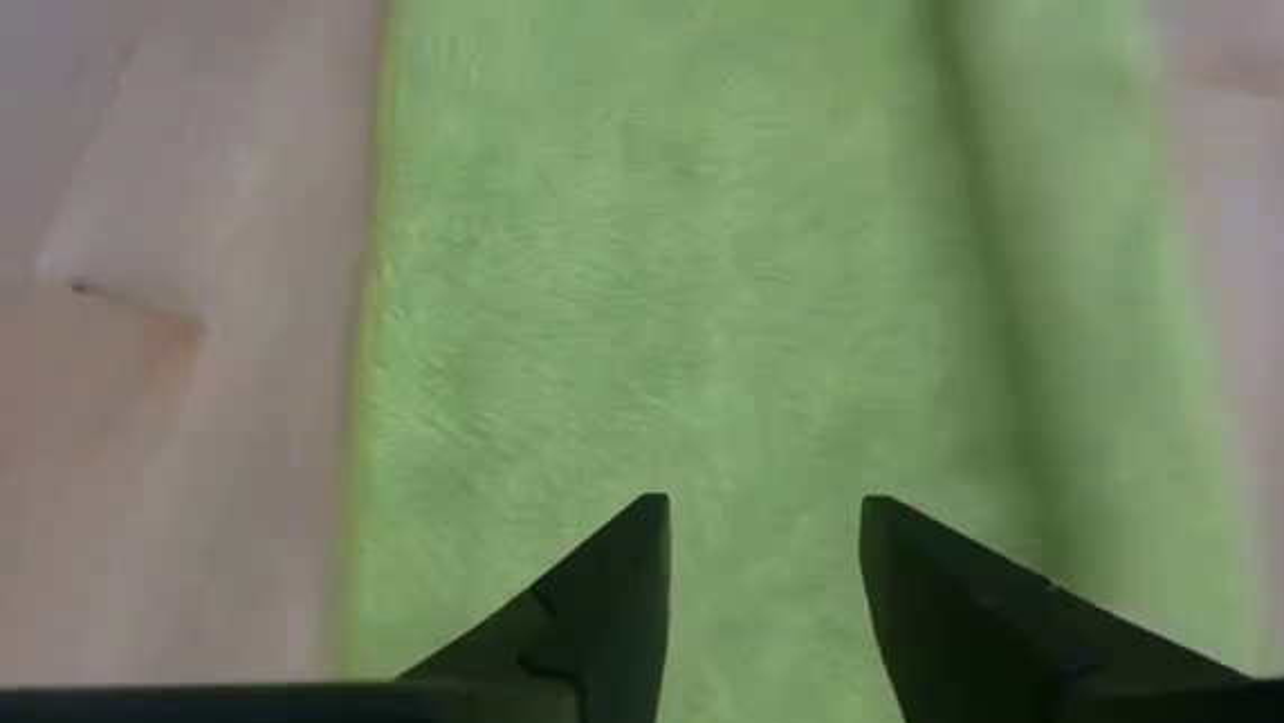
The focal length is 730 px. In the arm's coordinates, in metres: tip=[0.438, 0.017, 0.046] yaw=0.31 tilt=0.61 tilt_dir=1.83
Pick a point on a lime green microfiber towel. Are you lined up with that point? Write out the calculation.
Lime green microfiber towel: at (780, 277)
Where the gripper would land if it went straight down: (756, 552)
Gap right in the image: about 0.006 m
Gap up in the image: about 0.067 m
Image right, in the arm's axes = (cos(yaw), sin(yaw)) = (cos(0.31), sin(0.31)) = (0.952, 0.305)
Image up, in the arm's axes = (-sin(yaw), cos(yaw)) = (-0.305, 0.952)
Move = gap right * image right + gap up * image up = 0.006 * (0.952, 0.305) + 0.067 * (-0.305, 0.952) = (-0.015, 0.066) m
Target = tip + move = (0.438, 0.017) + (-0.015, 0.066) = (0.423, 0.083) m
Distance to move = sqrt((-0.015)^2 + 0.066^2) = 0.068 m
Lined up (within 0.02 m)? 0.068 >= 0.02, so no
